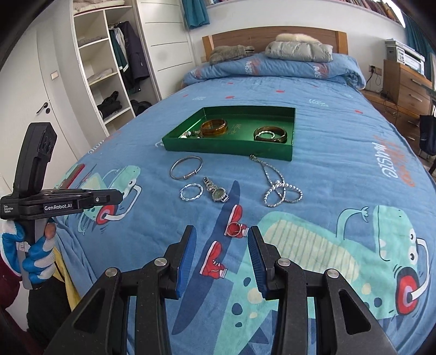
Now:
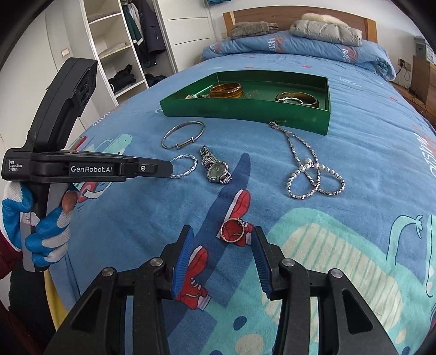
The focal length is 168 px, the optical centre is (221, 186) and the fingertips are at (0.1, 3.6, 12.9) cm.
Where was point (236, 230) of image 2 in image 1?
[235, 228]
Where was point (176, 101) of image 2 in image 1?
[176, 140]
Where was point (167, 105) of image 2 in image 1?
[168, 142]
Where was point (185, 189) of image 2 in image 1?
[198, 208]
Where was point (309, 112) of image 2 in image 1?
[278, 147]
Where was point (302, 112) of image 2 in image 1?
[273, 147]
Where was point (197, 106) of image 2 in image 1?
[194, 143]
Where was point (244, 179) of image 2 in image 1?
[236, 198]
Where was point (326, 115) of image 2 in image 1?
[290, 148]
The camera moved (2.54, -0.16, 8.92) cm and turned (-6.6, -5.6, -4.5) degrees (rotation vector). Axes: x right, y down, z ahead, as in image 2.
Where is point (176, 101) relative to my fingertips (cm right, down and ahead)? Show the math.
In image 1: (176, 140)
Lens distortion: too large to triangulate
Estimated depth ≈ 26.7 cm
Right of the camera ≈ -8.1 cm
Down from the camera ≈ -15.1 cm
Offset = (right, down, depth) - fingertips = (-8.1, -15.1, 26.7) - (0.1, 3.6, 12.9) = (-8.2, -18.7, 13.8) cm
Between the fingers? no
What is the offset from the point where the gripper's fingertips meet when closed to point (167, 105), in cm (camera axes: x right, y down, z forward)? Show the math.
In image 1: (168, 142)
Lens distortion: too large to triangulate
Estimated depth ≈ 28.5 cm
Right of the camera ≈ -10.4 cm
Down from the camera ≈ -15.5 cm
Offset = (right, down, depth) - fingertips = (-10.4, -15.5, 28.5) - (0.1, 3.6, 12.9) = (-10.5, -19.1, 15.6) cm
Between the fingers? no
